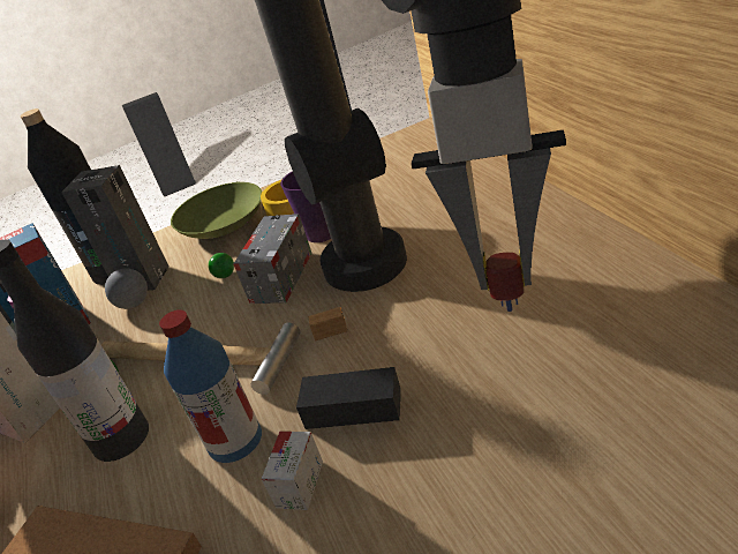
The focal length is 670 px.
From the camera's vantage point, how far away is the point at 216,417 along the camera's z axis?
0.740 m

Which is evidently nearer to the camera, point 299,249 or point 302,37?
point 302,37

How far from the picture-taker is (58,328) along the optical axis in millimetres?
725

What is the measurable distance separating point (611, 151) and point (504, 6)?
1.776ft

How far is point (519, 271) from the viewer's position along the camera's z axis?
1.857 ft

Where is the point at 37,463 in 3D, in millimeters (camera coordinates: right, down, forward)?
(-428, 240, 854)

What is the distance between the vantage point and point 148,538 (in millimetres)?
688

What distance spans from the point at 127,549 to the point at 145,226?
58.6cm

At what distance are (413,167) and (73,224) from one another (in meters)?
0.782

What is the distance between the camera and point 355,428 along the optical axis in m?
0.781

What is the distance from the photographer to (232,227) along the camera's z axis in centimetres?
118.6

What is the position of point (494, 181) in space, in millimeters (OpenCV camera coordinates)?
(215, -164, 1162)

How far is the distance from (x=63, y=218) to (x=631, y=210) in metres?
0.889

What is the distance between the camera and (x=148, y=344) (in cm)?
96.4

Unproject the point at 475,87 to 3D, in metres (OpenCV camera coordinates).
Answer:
(0.076, -0.135, 0.482)

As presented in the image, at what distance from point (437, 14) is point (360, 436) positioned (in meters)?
0.482

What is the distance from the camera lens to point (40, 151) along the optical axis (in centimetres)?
104.7

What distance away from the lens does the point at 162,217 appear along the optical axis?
2.795 meters

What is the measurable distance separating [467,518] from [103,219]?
729 mm
